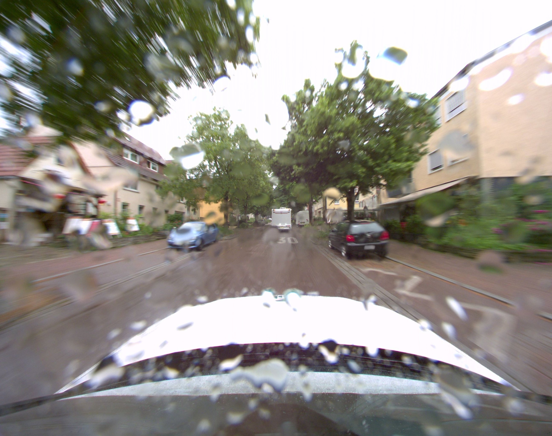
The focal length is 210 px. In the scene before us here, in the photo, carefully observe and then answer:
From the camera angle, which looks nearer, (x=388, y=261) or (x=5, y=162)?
(x=388, y=261)

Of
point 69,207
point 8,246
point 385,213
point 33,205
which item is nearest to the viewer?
point 8,246

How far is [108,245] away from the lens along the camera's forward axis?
10242 millimetres

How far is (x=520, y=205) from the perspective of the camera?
893 centimetres

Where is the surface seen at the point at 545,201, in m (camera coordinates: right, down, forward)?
(11.13, -0.62, 8.66)

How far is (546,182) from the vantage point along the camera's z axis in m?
10.5

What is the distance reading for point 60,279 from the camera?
537cm

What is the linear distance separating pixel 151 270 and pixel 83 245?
6152 millimetres

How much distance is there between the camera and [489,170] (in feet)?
35.0

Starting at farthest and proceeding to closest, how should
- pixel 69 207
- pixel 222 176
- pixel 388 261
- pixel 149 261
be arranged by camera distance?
pixel 222 176 → pixel 69 207 → pixel 149 261 → pixel 388 261

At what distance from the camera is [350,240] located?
751cm

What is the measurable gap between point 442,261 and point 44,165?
18.7 metres

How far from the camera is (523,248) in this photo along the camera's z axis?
6186 millimetres

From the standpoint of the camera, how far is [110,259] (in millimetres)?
7877

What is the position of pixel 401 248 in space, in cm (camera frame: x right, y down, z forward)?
(539, 140, 913)

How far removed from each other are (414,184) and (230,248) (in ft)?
49.0

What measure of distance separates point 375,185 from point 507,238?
6.20 m

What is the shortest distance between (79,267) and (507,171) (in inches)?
746

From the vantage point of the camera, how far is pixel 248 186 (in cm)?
2308

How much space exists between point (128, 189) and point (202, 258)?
1372 centimetres

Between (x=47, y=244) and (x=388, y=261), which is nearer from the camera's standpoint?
(x=388, y=261)

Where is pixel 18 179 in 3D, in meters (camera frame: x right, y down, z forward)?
(-12.52, -1.75, 9.91)

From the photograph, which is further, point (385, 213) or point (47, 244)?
point (385, 213)
